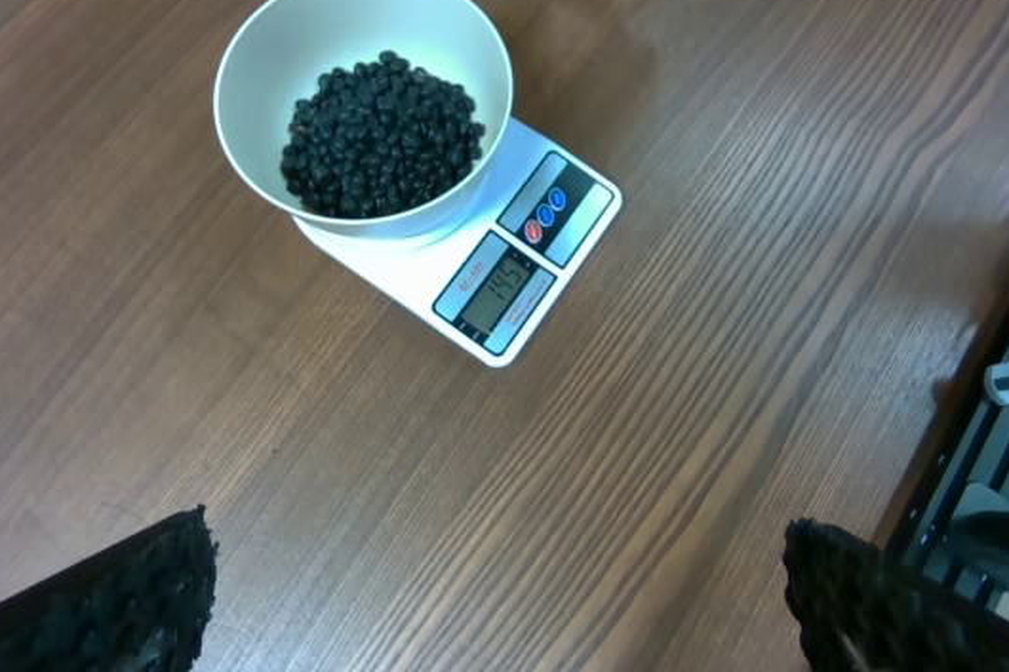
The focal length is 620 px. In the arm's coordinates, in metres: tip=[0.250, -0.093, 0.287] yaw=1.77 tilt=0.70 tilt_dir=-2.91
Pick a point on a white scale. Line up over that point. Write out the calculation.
White scale: at (480, 280)
Spot straight below the gripper: (522, 502)
Error right in the image ≈ -0.029 m
Error up in the image ≈ 0.139 m
Image right, in the arm's axes = (cos(yaw), sin(yaw)) = (cos(1.77), sin(1.77)) = (-0.198, 0.980)
Image up, in the arm's axes = (-sin(yaw), cos(yaw)) = (-0.980, -0.198)
Move = error right * image right + error up * image up = -0.029 * (-0.198, 0.980) + 0.139 * (-0.980, -0.198) = (-0.130, -0.056) m
Goal = tip + move = (0.250, -0.093) + (-0.130, -0.056) = (0.120, -0.149) m
Length of the move = sqrt((-0.130)^2 + (-0.056)^2) = 0.142 m
Lined up before the move (within 0.02 m)? 0.142 >= 0.02, so no
